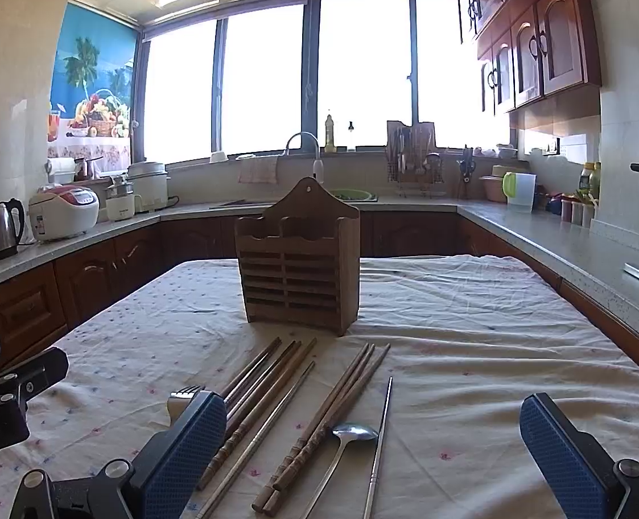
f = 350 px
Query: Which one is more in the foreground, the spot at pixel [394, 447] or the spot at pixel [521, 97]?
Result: the spot at pixel [394, 447]
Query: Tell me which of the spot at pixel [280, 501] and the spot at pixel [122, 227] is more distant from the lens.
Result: the spot at pixel [122, 227]
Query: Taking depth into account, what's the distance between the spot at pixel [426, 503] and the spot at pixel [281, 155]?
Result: 2.009 m
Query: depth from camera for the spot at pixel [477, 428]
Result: 0.226 m
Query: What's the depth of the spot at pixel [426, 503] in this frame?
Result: 0.166 m
